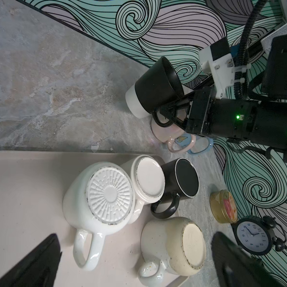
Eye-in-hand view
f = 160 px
**How much further along its pointing direction must the tool tip go to reach the level of the white upside-down mug at pixel (107, 196) (inches)? Number only.**
4.2

**Is my end effector aligned on the white upside-down mug at pixel (107, 196) inside 2 inches?**
No.

